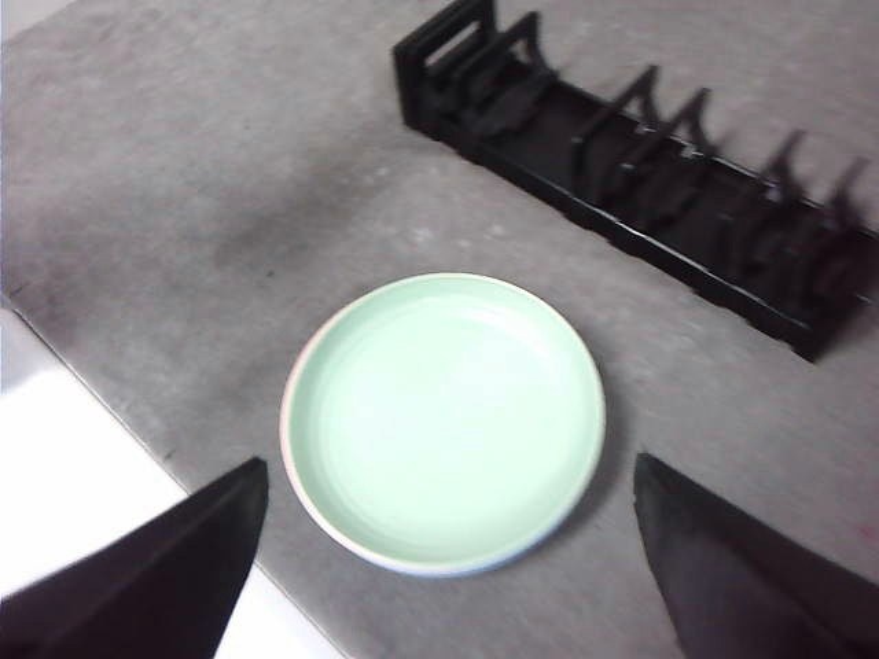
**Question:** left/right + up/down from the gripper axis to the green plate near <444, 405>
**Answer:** Left 0.005 m and down 0.132 m.

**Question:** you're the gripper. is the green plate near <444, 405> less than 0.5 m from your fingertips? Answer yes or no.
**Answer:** Yes.

